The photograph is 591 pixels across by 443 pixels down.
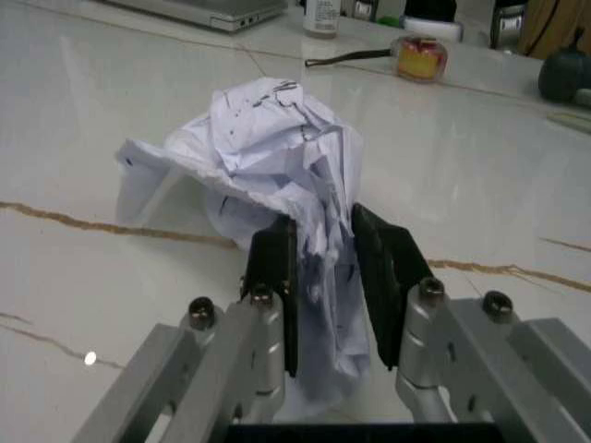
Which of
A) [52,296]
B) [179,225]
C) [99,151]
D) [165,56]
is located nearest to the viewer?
[52,296]

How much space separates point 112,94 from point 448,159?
0.279m

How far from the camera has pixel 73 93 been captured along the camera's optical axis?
24.9cm

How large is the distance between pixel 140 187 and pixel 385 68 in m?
0.306

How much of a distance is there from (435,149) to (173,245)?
0.201 m

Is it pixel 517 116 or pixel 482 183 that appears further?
pixel 517 116

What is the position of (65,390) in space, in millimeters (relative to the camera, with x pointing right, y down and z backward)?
(-77, 43, -101)

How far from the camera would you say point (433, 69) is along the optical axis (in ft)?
1.078

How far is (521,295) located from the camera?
145 millimetres

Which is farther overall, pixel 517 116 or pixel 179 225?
pixel 517 116

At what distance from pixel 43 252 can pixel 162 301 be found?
0.064m

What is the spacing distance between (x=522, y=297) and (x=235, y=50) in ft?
1.108

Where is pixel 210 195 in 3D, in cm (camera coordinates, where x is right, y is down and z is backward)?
(-4.5, -1.1, -16.2)

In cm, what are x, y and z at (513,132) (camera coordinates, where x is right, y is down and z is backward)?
(20.5, -6.2, -27.5)

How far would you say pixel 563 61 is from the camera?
32.2 centimetres

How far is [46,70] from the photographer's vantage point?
275 millimetres

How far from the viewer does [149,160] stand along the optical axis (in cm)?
15.9

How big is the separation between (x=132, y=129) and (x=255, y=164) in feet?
0.406

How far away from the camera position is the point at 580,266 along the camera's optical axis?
0.163 metres

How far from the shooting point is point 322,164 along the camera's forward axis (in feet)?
0.471

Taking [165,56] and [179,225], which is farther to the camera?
[165,56]

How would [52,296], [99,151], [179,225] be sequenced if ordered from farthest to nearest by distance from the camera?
1. [99,151]
2. [179,225]
3. [52,296]

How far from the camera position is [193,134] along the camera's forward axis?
0.162 metres
